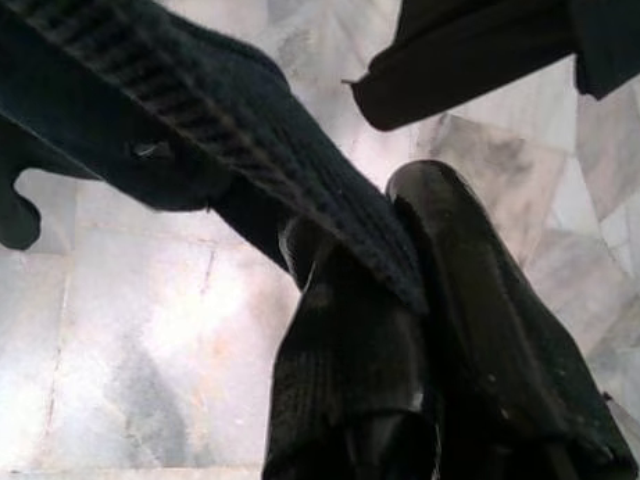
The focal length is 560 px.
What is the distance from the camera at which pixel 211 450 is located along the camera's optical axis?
0.77 metres

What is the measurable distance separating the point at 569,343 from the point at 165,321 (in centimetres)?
74.1

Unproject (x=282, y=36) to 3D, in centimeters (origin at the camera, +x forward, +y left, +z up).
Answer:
(88.1, 5.9, 32.6)

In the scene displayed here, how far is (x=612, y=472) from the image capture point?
6.6cm

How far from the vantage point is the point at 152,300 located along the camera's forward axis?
752mm

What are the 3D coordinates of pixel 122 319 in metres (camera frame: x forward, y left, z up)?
(0.732, 0.261, -0.105)

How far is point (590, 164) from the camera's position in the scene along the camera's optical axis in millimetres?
1144

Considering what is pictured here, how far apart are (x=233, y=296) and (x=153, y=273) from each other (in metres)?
0.12

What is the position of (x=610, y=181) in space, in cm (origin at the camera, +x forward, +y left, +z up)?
(116.9, -62.0, 12.7)

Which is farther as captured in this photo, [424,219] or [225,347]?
[225,347]

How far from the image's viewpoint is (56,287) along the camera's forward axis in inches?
27.51

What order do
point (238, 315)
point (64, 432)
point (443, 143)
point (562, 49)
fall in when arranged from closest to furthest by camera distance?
point (562, 49) → point (64, 432) → point (238, 315) → point (443, 143)

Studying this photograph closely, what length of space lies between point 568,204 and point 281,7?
679 millimetres

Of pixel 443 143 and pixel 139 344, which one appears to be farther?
pixel 443 143

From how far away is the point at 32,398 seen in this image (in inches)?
26.40

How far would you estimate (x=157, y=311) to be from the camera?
0.76 m

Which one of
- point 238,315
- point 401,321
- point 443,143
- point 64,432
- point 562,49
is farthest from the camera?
point 443,143

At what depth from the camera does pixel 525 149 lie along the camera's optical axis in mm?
1068

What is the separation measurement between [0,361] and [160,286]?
21.0 cm

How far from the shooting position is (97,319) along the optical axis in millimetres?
718

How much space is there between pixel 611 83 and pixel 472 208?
17.33 inches

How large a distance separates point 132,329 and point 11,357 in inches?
5.70

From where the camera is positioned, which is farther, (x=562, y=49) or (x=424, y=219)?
(x=562, y=49)
